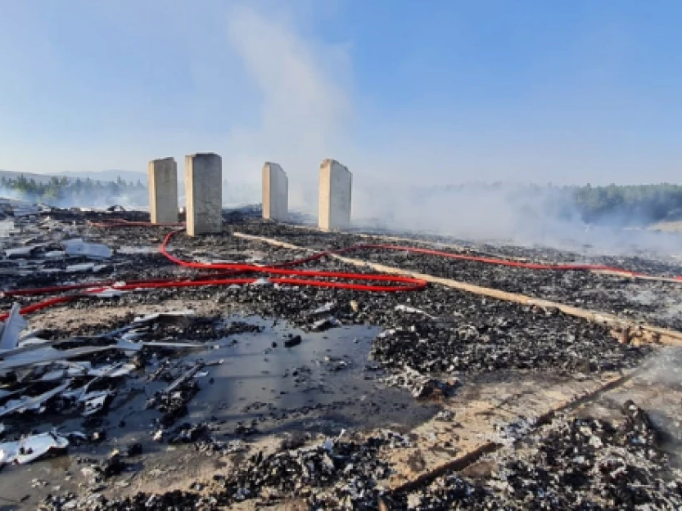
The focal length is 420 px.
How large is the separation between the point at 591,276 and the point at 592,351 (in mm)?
4511

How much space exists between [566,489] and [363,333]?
273 cm

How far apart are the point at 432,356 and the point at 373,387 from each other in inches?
32.8

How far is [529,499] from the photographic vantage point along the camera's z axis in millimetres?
2192

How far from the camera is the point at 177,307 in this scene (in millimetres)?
5496

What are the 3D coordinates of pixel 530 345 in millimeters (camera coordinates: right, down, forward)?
(1980, 941, 4476)

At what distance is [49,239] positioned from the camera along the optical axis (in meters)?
11.4

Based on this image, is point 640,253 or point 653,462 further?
point 640,253

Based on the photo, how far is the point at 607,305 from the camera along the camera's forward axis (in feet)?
19.9

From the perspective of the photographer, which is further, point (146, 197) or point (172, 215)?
point (146, 197)

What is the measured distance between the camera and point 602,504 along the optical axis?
2.19m

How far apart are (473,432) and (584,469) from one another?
64cm

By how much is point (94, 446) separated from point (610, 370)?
13.7 feet

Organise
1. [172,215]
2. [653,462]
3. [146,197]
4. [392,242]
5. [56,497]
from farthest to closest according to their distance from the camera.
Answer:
[146,197], [172,215], [392,242], [653,462], [56,497]

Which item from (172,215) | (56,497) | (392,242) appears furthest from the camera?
(172,215)

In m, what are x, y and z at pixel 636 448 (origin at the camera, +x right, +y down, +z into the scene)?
(1.83, 1.20, 2.67)

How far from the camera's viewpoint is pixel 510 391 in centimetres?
346

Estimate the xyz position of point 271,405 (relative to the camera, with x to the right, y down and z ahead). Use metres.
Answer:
(-0.52, 1.12, 3.18)

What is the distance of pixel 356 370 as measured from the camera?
3.85m

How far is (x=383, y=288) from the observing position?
6.46 metres

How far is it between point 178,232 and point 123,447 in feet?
39.5

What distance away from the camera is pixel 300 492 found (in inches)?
86.2

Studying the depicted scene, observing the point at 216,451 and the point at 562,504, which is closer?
the point at 562,504
